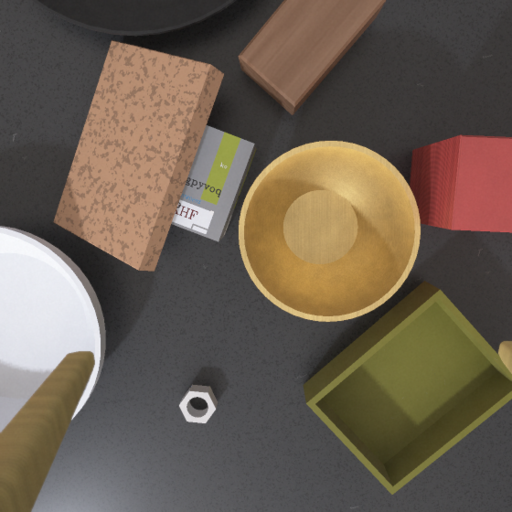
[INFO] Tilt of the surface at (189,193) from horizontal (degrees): 0
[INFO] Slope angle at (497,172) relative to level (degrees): 0
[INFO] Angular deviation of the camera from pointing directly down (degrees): 7
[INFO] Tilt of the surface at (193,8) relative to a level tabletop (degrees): 26
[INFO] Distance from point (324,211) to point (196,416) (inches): 6
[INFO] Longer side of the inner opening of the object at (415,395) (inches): 4
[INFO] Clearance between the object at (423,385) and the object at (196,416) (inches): 2
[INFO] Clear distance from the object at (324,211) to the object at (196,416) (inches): 3
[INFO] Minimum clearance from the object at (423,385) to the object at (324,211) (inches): 1
